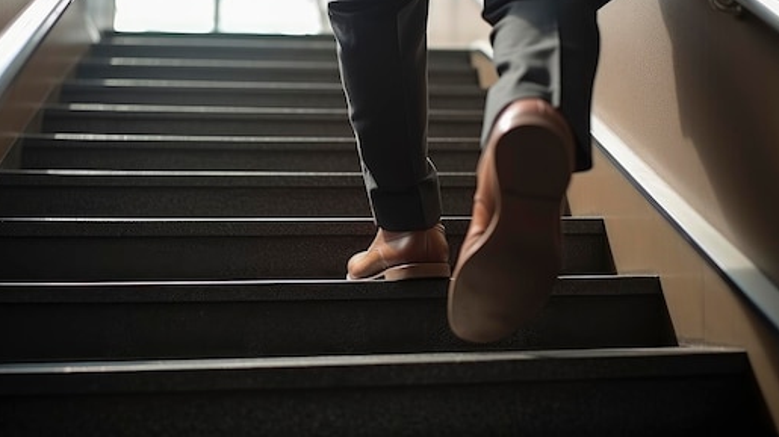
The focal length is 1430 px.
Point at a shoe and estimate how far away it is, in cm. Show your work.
Pixel: (512, 223)
Edge pixels: (484, 340), (542, 102)
Size in pixels = √((542 − 484)² + (340 − 102)²) = 245 px
True size ≈ 28.6 cm
Distance from the camera = focal length × true size / size in pixels = 1430 × 28.6 / 245 = 166.9 cm
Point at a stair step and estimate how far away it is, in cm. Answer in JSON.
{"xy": [263, 318], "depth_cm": 216.3}
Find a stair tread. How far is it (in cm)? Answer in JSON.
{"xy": [351, 369], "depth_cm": 187.7}
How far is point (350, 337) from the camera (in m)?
2.167
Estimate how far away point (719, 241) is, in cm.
219.8
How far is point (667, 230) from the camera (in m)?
2.343
